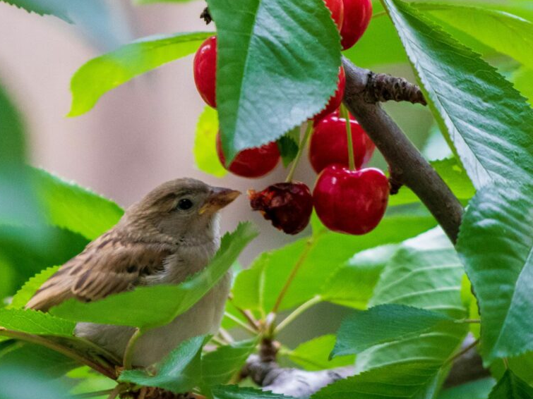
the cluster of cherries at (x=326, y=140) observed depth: 0.428 metres
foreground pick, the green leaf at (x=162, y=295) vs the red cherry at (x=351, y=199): the green leaf
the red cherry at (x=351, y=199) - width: 0.024 metres
